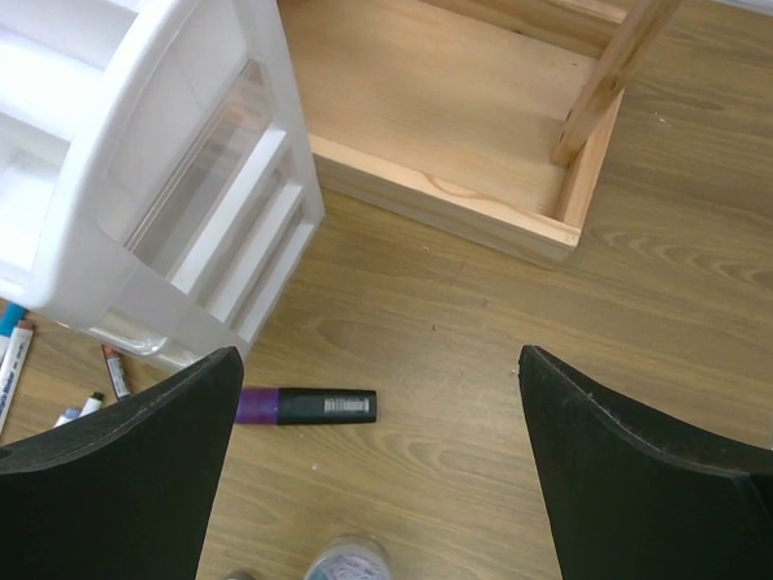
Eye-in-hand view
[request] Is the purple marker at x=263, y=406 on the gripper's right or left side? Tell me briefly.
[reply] Left!
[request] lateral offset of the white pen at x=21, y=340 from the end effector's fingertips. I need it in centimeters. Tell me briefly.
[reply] 28.3 centimetres to the left.
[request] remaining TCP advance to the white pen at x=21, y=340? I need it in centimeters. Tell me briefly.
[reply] Close to 14.3 centimetres.
